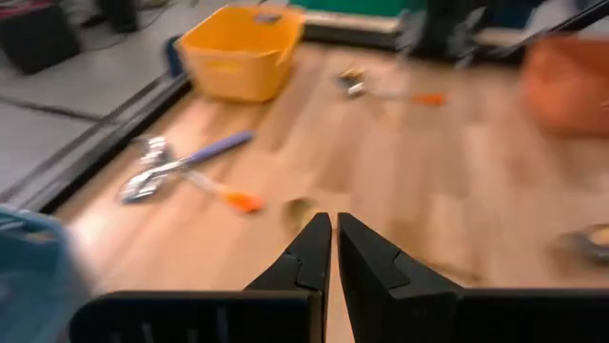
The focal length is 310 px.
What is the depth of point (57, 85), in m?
2.20
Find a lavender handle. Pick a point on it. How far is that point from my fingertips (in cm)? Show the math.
Where the fingertips would meet: pixel (335, 228), depth ≈ 11.0 cm
Lavender handle: pixel (226, 143), depth ≈ 37.6 cm
Forward = object depth − fingertip depth = 37.6 − 11.0 = 26.6 cm
Right of the fingertips ≈ -10.7 cm
Down from the fingertips ≈ -5.6 cm
Total distance = √(forward² + right² + down²) = √(26.6² + (-10.7)² + (-5.6)²) = 29.2 cm
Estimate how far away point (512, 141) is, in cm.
39.3
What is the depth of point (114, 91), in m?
2.13
